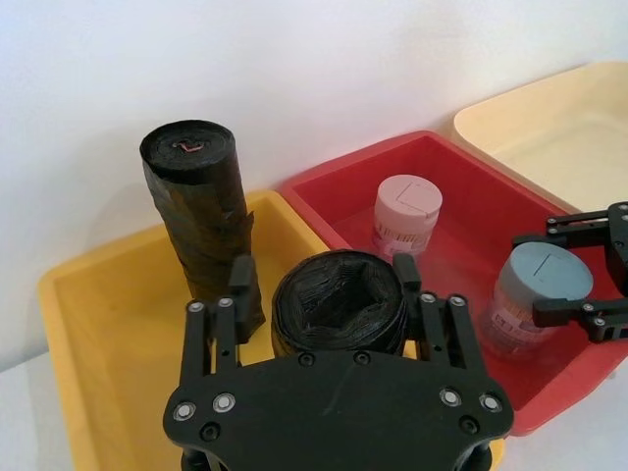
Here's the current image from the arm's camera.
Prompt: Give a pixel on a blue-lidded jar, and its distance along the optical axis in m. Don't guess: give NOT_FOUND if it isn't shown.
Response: column 542, row 276, 0.247 metres

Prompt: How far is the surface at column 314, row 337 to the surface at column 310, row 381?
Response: About 0.035 metres

